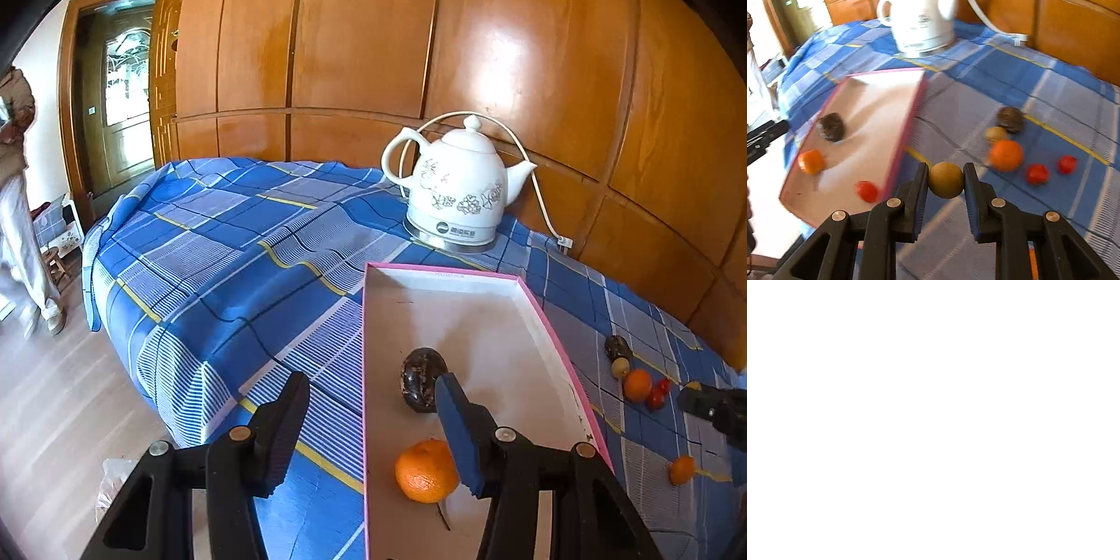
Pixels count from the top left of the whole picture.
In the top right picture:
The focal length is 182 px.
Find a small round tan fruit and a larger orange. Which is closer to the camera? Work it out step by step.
Small round tan fruit: pixel (944, 180), depth: about 10.5 cm
Larger orange: pixel (1006, 155), depth: about 19.3 cm
Depths: 10.5 < 19.3
Closer: small round tan fruit
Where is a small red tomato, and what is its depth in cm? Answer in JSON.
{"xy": [867, 190], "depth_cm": 18.6}
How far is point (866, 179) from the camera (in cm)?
21.9
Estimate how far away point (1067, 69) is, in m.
0.328
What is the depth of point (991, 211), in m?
0.075
